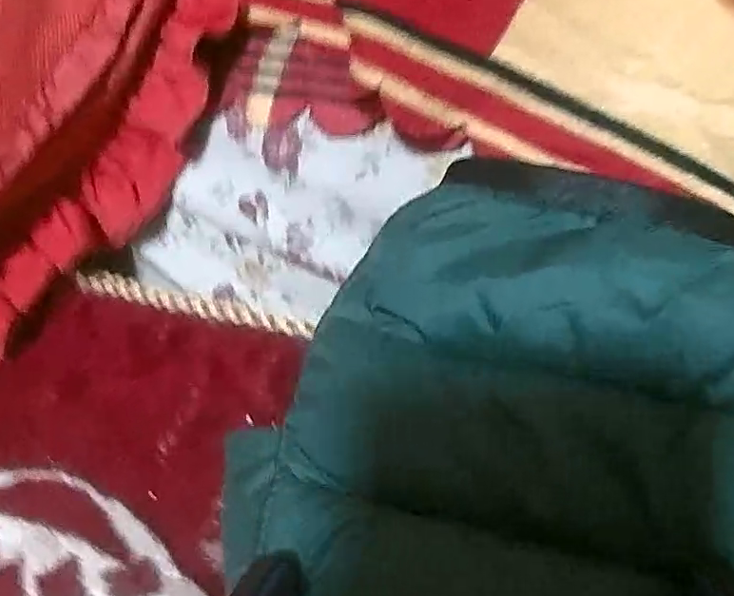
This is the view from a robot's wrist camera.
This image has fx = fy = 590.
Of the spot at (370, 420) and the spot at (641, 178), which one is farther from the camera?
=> The spot at (641, 178)
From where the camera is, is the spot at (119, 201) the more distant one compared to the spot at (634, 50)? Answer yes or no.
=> Yes
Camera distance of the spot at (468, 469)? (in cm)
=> 11.3 centimetres
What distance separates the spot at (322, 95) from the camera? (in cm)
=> 23.0 centimetres
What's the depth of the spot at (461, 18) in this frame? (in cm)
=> 20.1 centimetres
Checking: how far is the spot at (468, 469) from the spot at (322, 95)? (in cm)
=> 17.0 centimetres
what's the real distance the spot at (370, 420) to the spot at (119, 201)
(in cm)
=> 18.8 centimetres
